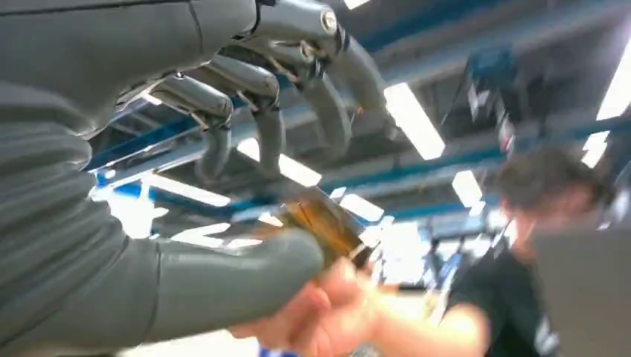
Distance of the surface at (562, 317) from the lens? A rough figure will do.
210 mm
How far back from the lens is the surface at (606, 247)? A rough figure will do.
202 mm
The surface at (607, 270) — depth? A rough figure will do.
201 mm
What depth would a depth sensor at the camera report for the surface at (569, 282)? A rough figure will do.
208 mm
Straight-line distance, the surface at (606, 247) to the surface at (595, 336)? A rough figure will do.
57 mm
